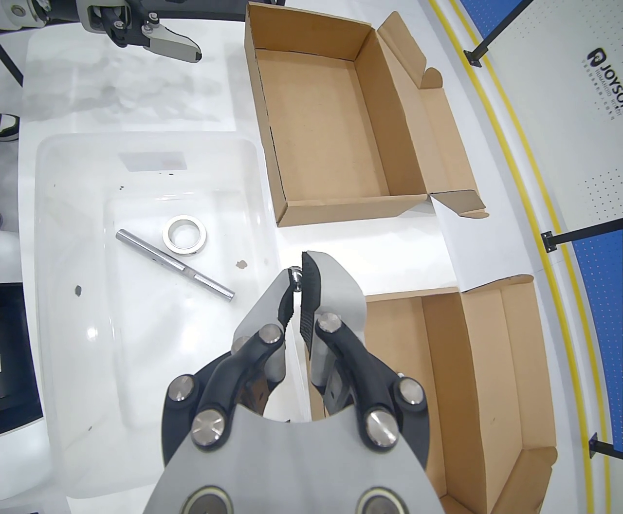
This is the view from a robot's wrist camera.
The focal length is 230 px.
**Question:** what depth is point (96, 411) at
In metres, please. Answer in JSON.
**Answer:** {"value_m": 0.233}

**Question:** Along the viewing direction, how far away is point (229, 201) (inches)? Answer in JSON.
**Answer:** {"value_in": 12.5}

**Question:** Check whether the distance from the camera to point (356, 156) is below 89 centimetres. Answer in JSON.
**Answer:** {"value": true}

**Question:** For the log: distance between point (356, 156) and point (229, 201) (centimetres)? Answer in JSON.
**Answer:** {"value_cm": 22.9}

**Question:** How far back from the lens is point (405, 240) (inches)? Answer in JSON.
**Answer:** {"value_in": 15.4}

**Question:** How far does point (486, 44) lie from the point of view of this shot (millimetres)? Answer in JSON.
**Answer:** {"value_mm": 1389}

